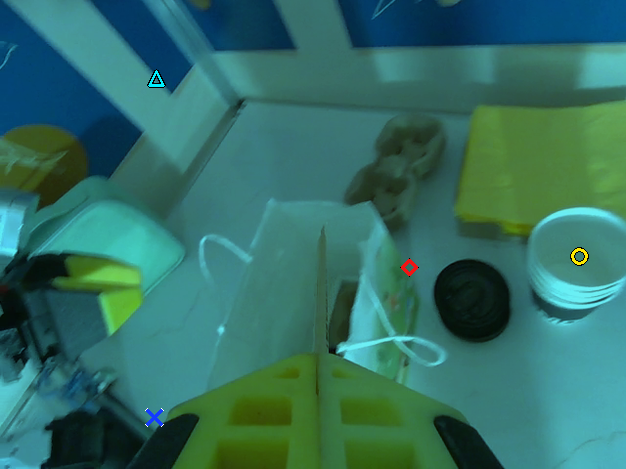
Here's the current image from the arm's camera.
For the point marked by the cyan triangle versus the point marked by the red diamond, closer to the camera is the point marked by the red diamond.
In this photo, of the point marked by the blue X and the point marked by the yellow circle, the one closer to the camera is the point marked by the yellow circle.
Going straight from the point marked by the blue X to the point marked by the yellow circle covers 657 millimeters.
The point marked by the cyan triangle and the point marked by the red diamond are 681 millimeters apart.
